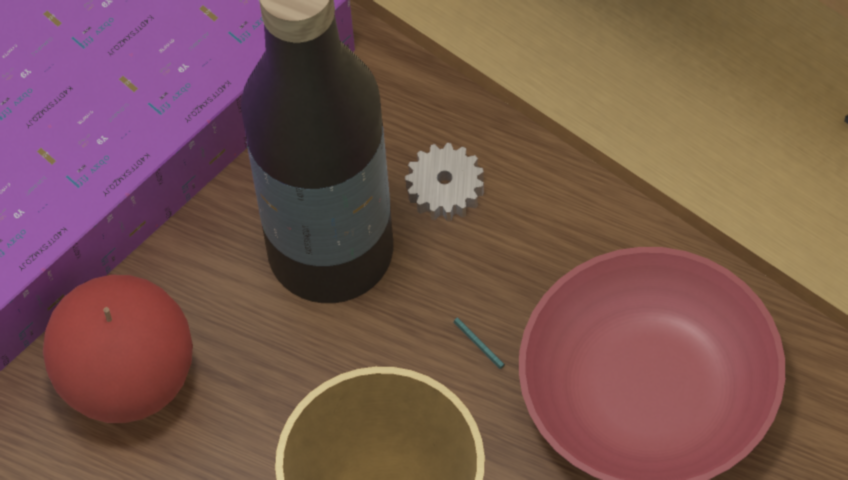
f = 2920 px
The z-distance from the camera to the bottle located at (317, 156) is 124 cm.
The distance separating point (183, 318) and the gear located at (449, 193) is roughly 15 cm.
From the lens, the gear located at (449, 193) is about 138 cm away.
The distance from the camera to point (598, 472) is 129 cm.
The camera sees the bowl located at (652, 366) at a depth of 134 cm.
